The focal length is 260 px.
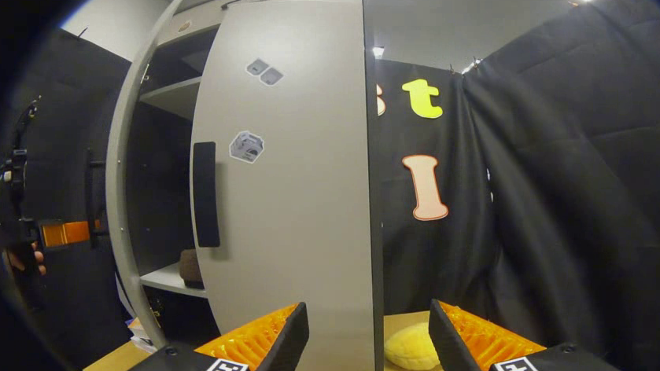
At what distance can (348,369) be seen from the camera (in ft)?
1.060

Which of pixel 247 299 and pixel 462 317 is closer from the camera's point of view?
pixel 462 317

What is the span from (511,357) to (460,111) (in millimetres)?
1173

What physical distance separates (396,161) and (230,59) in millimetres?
811

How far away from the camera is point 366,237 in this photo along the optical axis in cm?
33.4

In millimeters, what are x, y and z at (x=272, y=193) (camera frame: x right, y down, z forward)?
(-77, 12, 332)

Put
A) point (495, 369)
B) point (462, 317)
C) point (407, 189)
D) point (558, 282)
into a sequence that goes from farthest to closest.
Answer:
point (407, 189) → point (558, 282) → point (462, 317) → point (495, 369)

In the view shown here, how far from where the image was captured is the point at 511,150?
758mm

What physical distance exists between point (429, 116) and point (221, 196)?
99.6 cm

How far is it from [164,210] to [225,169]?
0.383 metres

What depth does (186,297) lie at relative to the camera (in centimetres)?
54.3

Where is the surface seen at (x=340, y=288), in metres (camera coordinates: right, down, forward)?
(0.011, 0.166, 0.330)

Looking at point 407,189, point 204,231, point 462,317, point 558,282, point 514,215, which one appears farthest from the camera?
point 407,189

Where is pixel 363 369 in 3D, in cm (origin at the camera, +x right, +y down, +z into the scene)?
(4.4, 36.1, 32.3)

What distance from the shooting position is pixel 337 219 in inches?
13.14

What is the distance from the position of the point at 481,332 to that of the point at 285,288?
0.960 ft

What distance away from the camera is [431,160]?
985 mm

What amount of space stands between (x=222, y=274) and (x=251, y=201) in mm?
132

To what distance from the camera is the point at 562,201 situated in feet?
1.701

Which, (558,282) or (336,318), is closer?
(336,318)

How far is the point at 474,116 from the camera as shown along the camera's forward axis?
95.9 cm

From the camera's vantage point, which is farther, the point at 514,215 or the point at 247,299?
the point at 514,215

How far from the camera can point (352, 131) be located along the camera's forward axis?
13.27 inches
